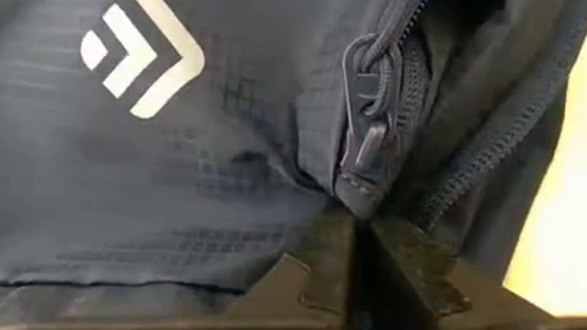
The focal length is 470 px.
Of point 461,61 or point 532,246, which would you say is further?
point 532,246

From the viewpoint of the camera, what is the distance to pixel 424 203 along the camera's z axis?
0.10 m

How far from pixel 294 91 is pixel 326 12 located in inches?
0.84

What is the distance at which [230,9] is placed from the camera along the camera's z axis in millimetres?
122

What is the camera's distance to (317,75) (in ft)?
0.37

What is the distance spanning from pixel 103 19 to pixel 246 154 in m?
0.06

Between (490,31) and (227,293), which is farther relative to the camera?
(227,293)

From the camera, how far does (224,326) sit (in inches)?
1.38

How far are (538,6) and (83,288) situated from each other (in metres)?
0.14

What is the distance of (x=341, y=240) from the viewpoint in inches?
3.17

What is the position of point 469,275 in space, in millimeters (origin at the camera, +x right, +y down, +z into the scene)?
(26, 16, 68)

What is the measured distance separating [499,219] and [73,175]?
11.9 cm

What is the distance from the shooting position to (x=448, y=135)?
0.337ft

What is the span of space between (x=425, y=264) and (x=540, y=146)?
2.78 inches

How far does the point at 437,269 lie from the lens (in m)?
0.07

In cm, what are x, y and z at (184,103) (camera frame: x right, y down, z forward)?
(-2.9, -1.7, 12.5)

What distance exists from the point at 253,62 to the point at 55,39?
2.46 inches

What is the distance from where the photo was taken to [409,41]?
0.10 meters

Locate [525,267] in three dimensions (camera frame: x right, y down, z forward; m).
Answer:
(0.063, 0.028, 0.125)

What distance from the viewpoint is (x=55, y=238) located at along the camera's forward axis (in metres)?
0.14

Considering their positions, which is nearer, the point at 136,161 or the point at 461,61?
the point at 461,61
